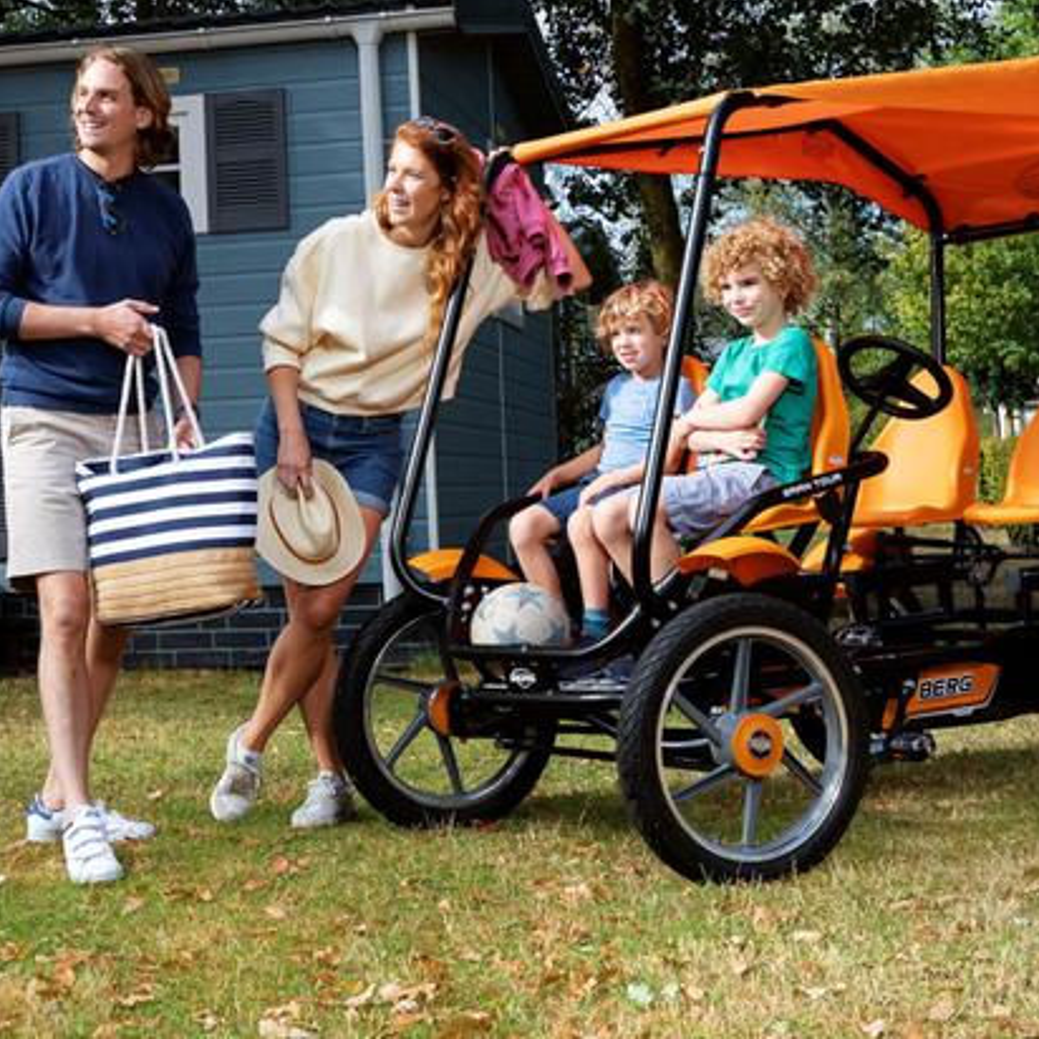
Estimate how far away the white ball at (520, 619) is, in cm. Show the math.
Endpoints: (469, 621), (570, 621)
Real size ≈ 23.9 cm
Size in the image = 570 - 469 = 101 px
Focal length ≈ 1940 px
Distance = focal length * real size / size in the image = 1940 * 23.9 / 101 = 459.1 cm
